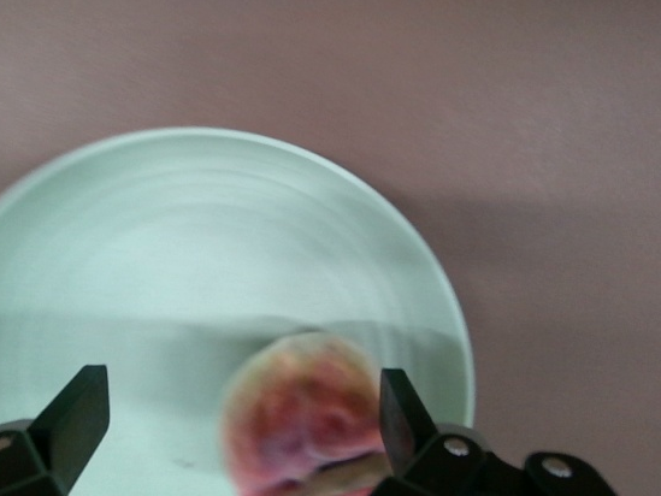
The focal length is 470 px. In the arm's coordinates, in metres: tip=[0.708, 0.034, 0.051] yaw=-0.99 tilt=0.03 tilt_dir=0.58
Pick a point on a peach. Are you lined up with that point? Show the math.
Peach: at (301, 426)
Spot straight below the gripper: (254, 331)
Offset right in the picture ≈ 0.019 m
Offset up in the picture ≈ -0.016 m
Picture right, in the arm's axes = (cos(yaw), sin(yaw)) = (cos(-0.99), sin(-0.99)) = (0.549, -0.836)
Picture up, in the arm's axes = (-sin(yaw), cos(yaw)) = (0.836, 0.549)
Move = offset right × picture right + offset up × picture up = 0.019 × (0.549, -0.836) + (-0.016) × (0.836, 0.549) = (-0.003, -0.025) m
Goal = tip + move = (0.708, 0.034) + (-0.003, -0.025) = (0.705, 0.009) m
Distance to move = √((-0.003)² + (-0.025)²) = 0.025 m
Lined up (within 0.02 m)? 0.025 ≥ 0.02, so no
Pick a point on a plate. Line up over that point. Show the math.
Plate: at (157, 254)
Spot straight below the gripper: (254, 331)
Offset right in the picture ≈ -0.042 m
Offset up in the picture ≈ 0.036 m
Picture right, in the arm's axes = (cos(yaw), sin(yaw)) = (cos(-0.99), sin(-0.99)) = (0.549, -0.836)
Picture up, in the arm's axes = (-sin(yaw), cos(yaw)) = (0.836, 0.549)
Move = offset right × picture right + offset up × picture up = -0.042 × (0.549, -0.836) + 0.036 × (0.836, 0.549) = (0.007, 0.055) m
Goal = tip + move = (0.708, 0.034) + (0.007, 0.055) = (0.715, 0.089) m
Distance to move = √(0.007² + 0.055²) = 0.055 m
Already lined up (within 0.02 m)? 0.055 ≥ 0.02, so no
